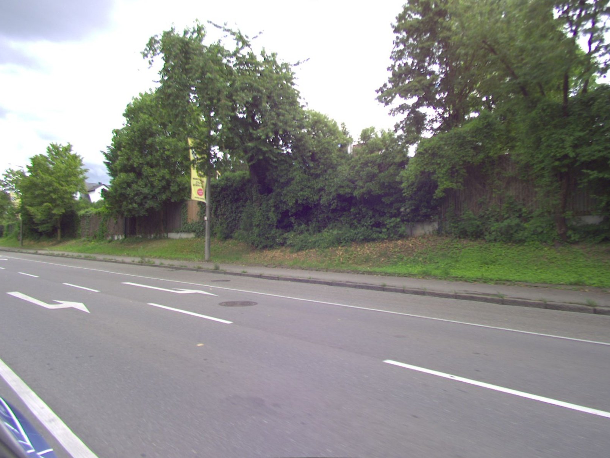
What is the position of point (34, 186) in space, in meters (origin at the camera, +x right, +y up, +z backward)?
(-31.25, 4.75, -44.98)

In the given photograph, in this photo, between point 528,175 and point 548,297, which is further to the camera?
point 528,175

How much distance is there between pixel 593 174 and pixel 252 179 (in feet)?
57.7

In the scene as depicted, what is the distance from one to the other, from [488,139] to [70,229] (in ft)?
169

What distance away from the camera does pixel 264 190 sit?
22.3 metres

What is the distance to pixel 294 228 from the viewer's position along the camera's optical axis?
2111 cm

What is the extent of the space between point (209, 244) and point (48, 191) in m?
33.2

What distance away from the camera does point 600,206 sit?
1261 cm

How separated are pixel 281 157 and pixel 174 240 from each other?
1412 centimetres

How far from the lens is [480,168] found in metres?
15.0

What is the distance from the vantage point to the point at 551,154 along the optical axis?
11.5m

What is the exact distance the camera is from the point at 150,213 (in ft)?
113

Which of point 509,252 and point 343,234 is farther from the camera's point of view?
point 343,234

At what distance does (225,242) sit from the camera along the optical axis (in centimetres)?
2506

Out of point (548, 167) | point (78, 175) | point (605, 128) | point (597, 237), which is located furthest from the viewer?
point (78, 175)

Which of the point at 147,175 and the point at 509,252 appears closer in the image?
the point at 509,252

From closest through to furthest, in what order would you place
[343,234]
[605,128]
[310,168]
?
1. [605,128]
2. [343,234]
3. [310,168]

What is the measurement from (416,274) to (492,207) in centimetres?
418

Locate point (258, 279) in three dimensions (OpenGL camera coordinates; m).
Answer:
(-1.68, -1.78, -13.87)

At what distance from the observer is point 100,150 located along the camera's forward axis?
3301cm

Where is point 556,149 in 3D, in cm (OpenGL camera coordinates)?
(754, 231, -1116)

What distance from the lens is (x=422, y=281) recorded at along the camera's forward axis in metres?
11.7

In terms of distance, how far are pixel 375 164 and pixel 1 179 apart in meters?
70.3
